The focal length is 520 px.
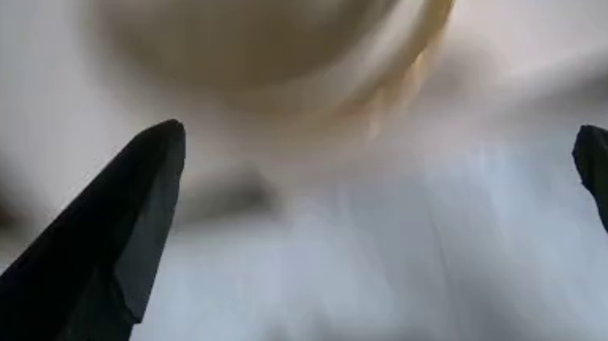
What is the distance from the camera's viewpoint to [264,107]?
0.894 ft

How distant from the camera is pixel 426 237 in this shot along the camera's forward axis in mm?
627

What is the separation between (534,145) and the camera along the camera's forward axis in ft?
1.846

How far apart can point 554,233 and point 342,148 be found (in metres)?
0.410

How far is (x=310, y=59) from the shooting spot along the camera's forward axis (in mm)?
261

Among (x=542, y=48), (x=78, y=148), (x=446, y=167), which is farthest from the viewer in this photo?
(x=446, y=167)

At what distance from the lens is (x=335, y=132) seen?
0.260 metres

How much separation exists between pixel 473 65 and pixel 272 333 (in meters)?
0.583

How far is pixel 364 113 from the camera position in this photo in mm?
251

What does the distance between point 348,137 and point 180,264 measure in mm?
579

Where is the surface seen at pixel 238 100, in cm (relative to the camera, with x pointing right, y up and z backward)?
(-3.4, 3.7, -27.8)

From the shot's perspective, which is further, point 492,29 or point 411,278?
point 411,278

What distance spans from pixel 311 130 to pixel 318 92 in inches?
0.77

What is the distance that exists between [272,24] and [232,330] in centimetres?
57.8

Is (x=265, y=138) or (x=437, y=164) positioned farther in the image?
(x=437, y=164)

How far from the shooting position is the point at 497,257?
59.4 centimetres

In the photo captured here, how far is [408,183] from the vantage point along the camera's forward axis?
2.064ft

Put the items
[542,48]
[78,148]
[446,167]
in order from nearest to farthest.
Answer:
1. [542,48]
2. [78,148]
3. [446,167]

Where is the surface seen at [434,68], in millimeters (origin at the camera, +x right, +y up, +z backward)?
(60, 46, -231)

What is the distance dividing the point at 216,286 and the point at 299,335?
139 millimetres

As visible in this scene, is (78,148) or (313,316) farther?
(313,316)

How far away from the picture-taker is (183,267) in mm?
778

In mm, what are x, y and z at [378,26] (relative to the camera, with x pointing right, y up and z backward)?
(36, 69, -243)
